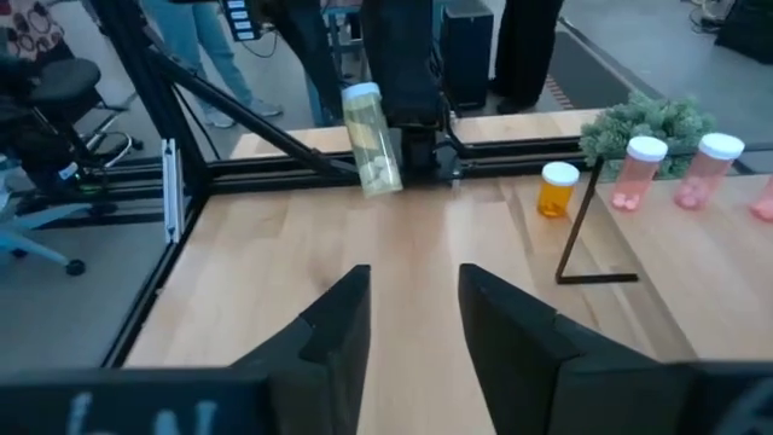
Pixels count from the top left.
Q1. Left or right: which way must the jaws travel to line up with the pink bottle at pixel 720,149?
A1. right

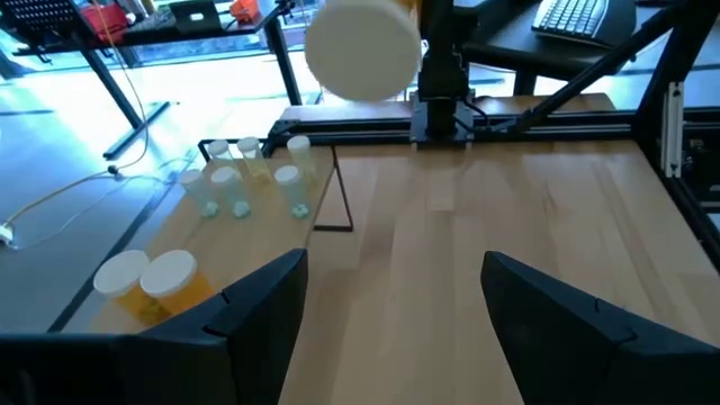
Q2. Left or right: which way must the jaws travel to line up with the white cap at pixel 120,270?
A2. left

